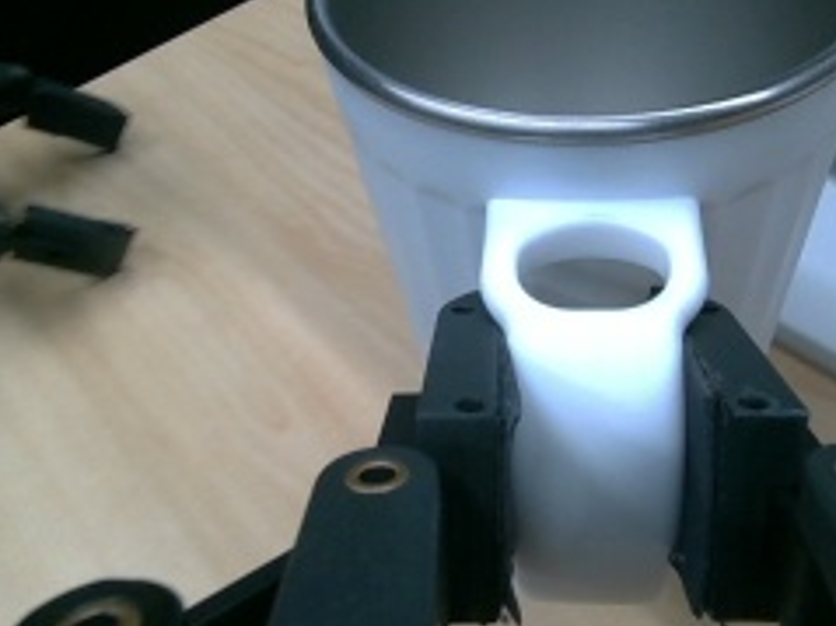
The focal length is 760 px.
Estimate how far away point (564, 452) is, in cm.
8.0
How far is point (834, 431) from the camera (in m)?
0.234
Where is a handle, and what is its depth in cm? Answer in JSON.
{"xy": [596, 351], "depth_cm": 8.1}
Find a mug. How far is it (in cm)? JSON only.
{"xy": [634, 190], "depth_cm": 9.6}
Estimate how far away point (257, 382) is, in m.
0.270
